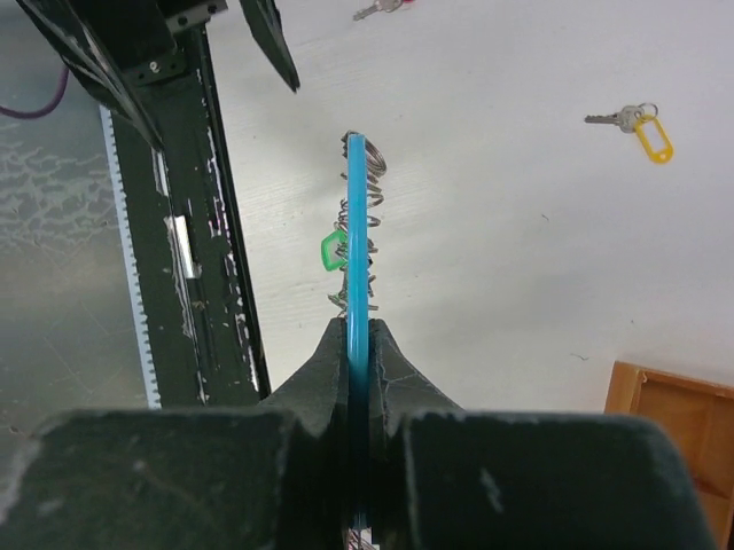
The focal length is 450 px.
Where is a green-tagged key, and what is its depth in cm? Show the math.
Location: (333, 260)
Edges: (334, 232), (334, 269)
Span in pixels = 269 - 232 = 37 px
Real span: about 3.9 cm
Distance from the camera = focal length * real span / span in pixels = 450 * 3.9 / 37 = 47.4 cm
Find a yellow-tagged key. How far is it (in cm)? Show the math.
Location: (658, 148)
Edges: (642, 116), (666, 162)
Span in pixels = sqrt((666 - 642)^2 + (162 - 116)^2) = 52 px
Real span: about 5.0 cm
Distance from the camera = focal length * real span / span in pixels = 450 * 5.0 / 52 = 43.3 cm
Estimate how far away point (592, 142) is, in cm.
43.1
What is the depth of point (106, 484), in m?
0.031
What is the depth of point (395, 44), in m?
0.466
